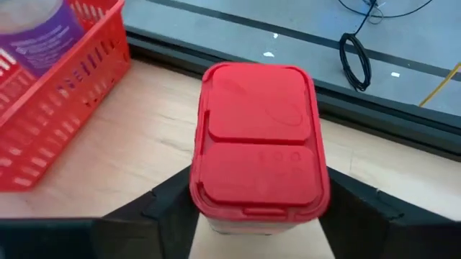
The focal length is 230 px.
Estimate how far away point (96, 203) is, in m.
0.155
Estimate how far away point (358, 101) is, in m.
0.173
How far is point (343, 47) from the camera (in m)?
1.226
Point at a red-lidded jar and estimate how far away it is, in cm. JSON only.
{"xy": [257, 155], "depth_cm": 8.0}
